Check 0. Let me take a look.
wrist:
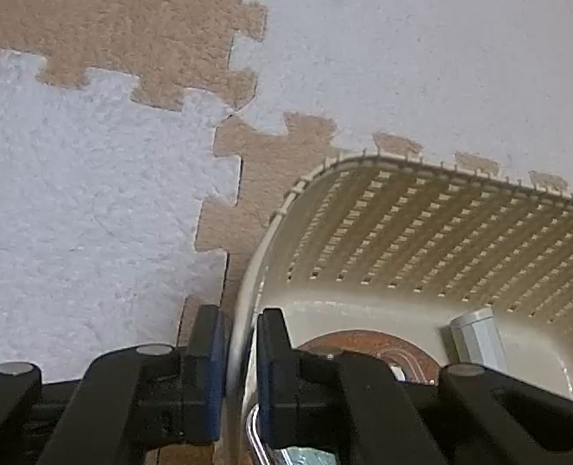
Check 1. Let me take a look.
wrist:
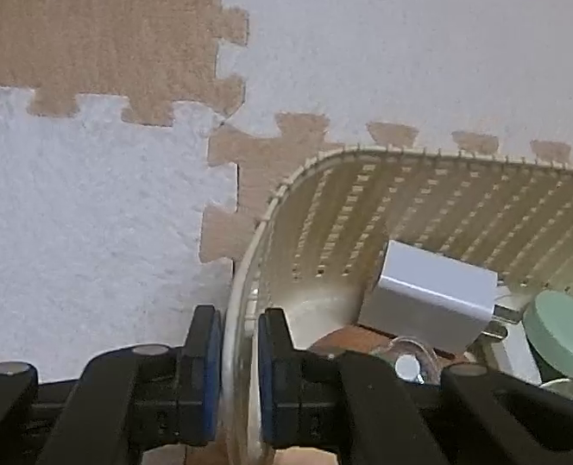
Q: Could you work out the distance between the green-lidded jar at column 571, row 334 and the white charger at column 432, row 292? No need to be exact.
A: 3 inches
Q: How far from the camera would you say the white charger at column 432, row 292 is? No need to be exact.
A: 9 inches
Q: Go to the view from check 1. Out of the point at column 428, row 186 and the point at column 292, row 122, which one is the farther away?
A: the point at column 292, row 122
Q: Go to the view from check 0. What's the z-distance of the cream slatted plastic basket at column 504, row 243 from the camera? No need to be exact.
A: 9 inches
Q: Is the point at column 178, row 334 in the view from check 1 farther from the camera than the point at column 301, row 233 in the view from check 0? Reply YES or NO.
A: YES
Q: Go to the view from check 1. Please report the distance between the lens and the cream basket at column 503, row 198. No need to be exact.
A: 9 inches
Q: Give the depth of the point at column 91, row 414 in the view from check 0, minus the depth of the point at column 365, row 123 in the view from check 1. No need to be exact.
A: -9 inches
